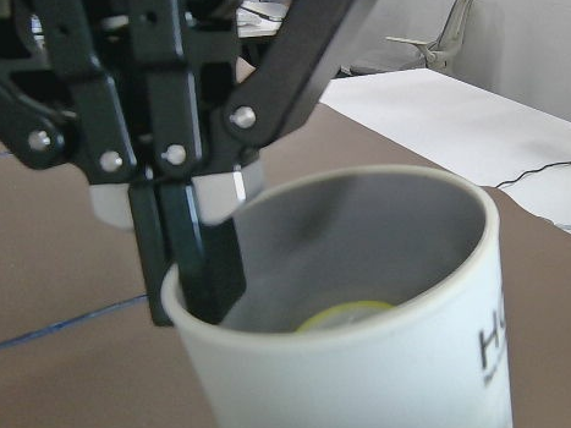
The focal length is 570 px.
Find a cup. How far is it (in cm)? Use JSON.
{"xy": [361, 344], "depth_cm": 12.0}
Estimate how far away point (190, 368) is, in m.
0.470
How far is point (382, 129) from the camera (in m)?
1.294
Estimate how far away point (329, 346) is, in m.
0.119
